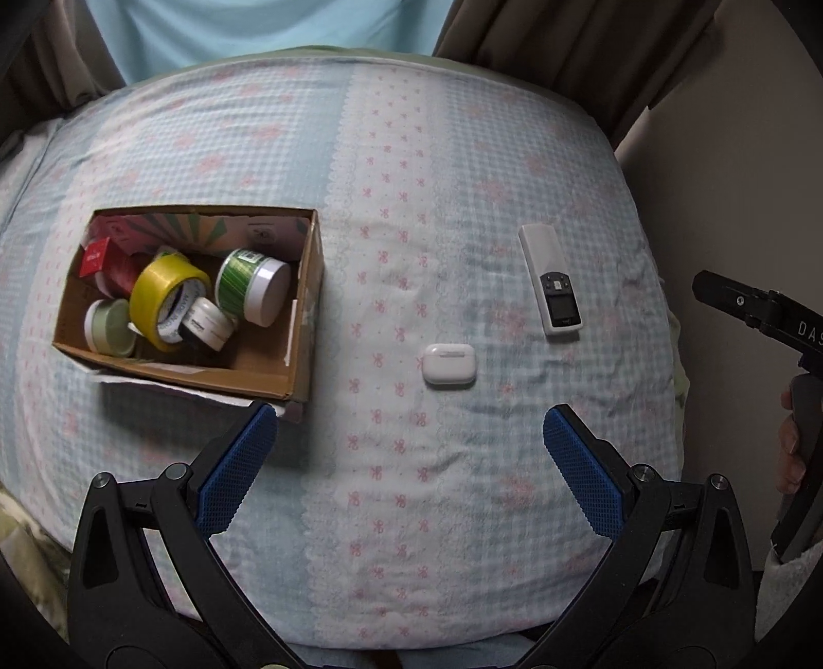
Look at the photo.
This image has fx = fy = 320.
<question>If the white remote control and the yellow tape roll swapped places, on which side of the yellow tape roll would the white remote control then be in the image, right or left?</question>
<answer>left</answer>
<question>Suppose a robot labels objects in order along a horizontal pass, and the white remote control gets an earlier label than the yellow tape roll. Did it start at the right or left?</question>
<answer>right</answer>
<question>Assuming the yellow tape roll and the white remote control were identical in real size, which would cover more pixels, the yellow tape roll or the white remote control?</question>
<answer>the yellow tape roll</answer>
